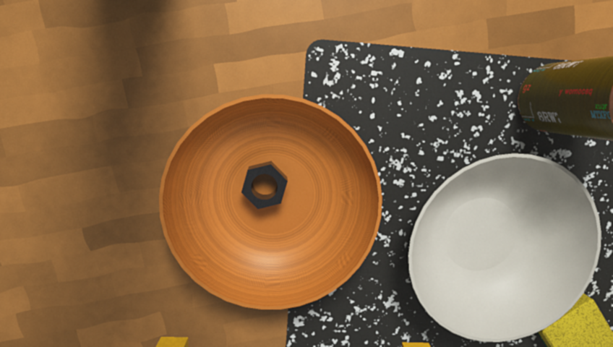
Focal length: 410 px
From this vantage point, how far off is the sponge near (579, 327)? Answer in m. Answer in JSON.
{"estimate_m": 0.429}
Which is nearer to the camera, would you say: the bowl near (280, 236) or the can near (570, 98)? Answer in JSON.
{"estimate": "can"}
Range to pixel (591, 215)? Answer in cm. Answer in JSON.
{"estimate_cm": 38.1}
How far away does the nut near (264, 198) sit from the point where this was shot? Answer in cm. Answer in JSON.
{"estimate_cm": 38.7}
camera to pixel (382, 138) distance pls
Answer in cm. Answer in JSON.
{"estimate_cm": 40.4}
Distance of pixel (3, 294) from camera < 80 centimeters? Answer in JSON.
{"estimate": true}
